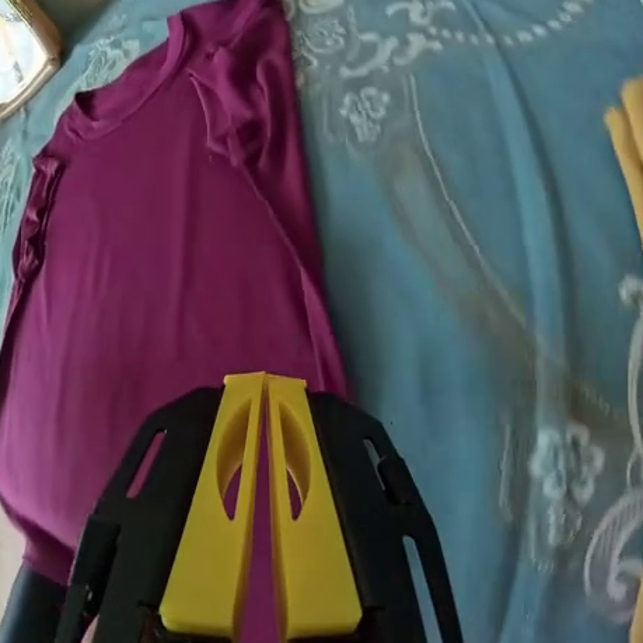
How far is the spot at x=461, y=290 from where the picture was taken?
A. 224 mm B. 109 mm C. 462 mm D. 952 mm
A
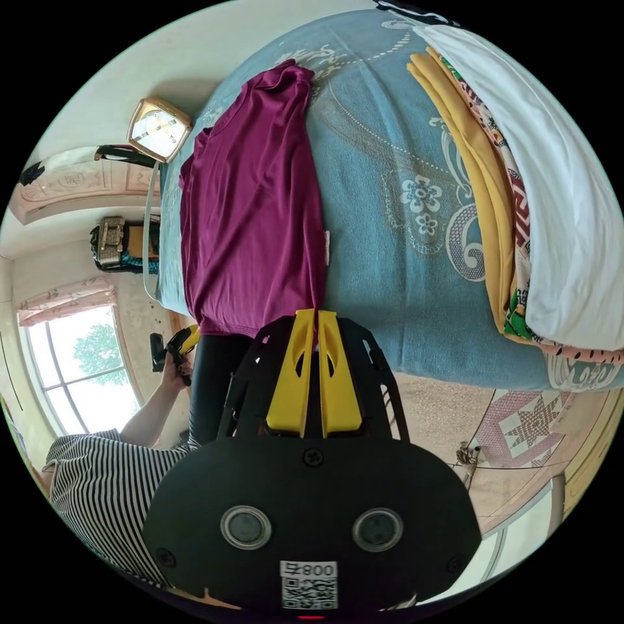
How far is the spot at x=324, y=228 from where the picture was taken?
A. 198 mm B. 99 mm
A
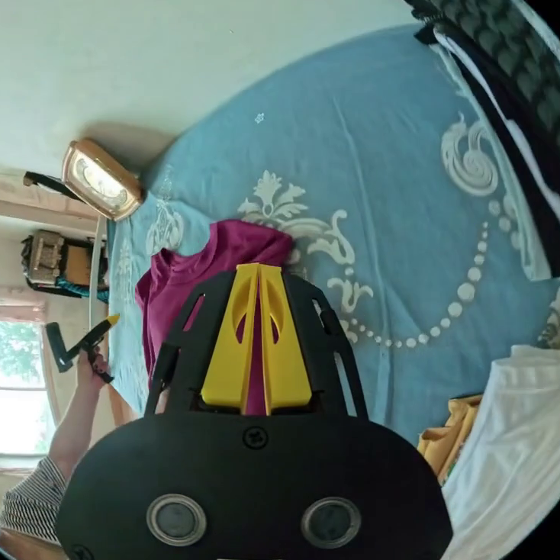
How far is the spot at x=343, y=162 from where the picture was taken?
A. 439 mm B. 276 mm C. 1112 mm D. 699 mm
B
